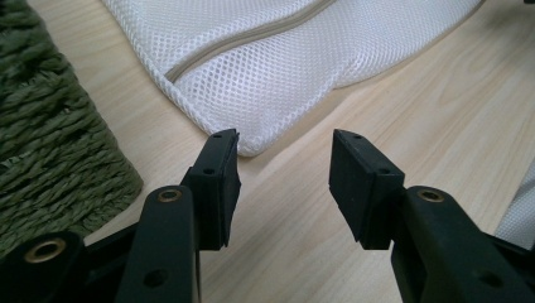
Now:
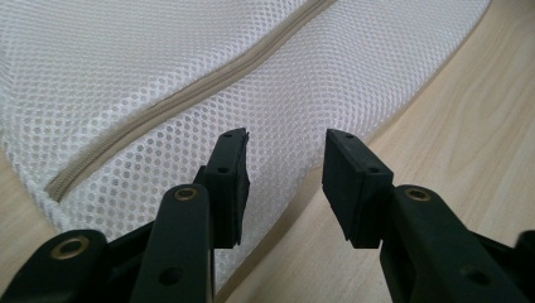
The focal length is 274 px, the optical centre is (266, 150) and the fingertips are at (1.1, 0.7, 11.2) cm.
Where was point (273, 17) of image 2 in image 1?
out of view
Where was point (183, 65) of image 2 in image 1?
[254, 13]
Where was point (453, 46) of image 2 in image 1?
[451, 23]
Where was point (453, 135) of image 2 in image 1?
[445, 81]
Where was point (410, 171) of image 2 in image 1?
[410, 98]
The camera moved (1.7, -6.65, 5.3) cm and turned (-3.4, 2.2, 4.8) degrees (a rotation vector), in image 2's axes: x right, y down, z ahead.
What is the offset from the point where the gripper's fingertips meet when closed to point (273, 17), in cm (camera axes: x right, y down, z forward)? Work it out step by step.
In image 1: out of view, so can't triangulate
Estimated depth ≈ 15.9 cm
Right of the camera = (x - centre x) × depth / focal length = (273 - 266) × 15.9 / 274 = 0.4 cm
Down from the camera = (y - centre y) × depth / focal length = (17 - 150) × 15.9 / 274 = -7.7 cm
Offset = (right, down, depth) - fingertips = (0.4, -7.7, 15.9) - (1.1, 0.7, 11.2) = (-0.7, -8.4, 4.7) cm
Between the fingers? no
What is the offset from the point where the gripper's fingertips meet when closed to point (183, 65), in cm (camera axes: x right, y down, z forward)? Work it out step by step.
In image 1: (254, 13)
Lens distortion: small
Corrected for the turn = (254, 13) rotated by (3.4, -2.2, -4.8) degrees = (230, -6)
Shift in y = -6 - 65 = -71 px
Pixels from centre = -6 - 150 = -156 px
Depth = (focal length × move down - pixels from centre × move ahead) / shift = (274 × (-6.65) - (-156) × 5.3) / (-71) = (-1822.1 - (-826.8)) / (-71) = -995.3 / (-71) = 14.0 cm
Right of the camera = (x - centre x) × depth / focal length = (183 - 266) × 14.0 / 274 = -4.2 cm
Down from the camera = (y - centre y) × depth / focal length = (65 - 150) × 14.0 / 274 = -4.3 cm
Offset = (right, down, depth) - fingertips = (-4.2, -4.3, 14.0) - (1.1, 0.7, 11.2) = (-5.3, -5.0, 2.8) cm
Between the fingers? no
